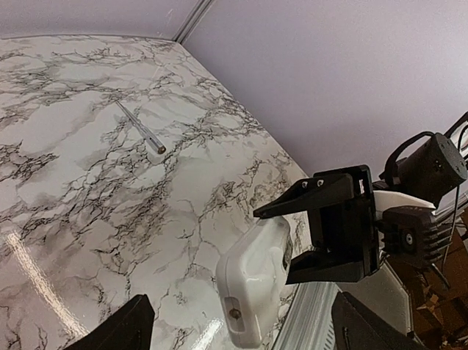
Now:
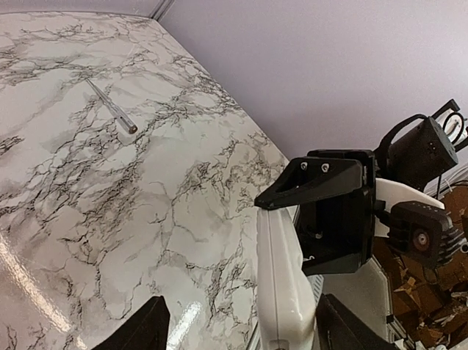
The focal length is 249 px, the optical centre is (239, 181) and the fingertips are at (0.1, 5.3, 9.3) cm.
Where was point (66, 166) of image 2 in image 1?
[99, 183]
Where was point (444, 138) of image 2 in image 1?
[453, 154]
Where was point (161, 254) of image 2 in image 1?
[188, 267]
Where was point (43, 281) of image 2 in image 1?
[76, 288]
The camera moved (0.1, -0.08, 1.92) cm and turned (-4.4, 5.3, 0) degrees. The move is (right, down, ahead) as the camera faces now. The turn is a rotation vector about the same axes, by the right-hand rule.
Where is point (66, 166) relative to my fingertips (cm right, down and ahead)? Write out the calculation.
In image 1: (99, 183)
Lens distortion: too large to triangulate
Depth ≈ 24.5 cm
Right of the camera ≈ -20.5 cm
Down from the camera ≈ -1.8 cm
From the fingertips = (right, down, depth) − fingertips = (-20.5, -1.8, 24.5) − (0.1, 5.3, 9.3) = (-20.6, -7.1, 15.2) cm
Between the fingers? no
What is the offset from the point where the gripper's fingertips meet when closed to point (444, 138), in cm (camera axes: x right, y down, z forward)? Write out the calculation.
In image 1: (453, 154)
Lens distortion: too large to triangulate
Depth ≈ 18.6 cm
Right of the camera ≈ 20.4 cm
Down from the camera ≈ -4.3 cm
From the fingertips = (right, down, depth) − fingertips = (20.4, -4.3, 18.6) − (0.1, 5.3, 9.3) = (20.3, -9.6, 9.3) cm
Between the fingers? no
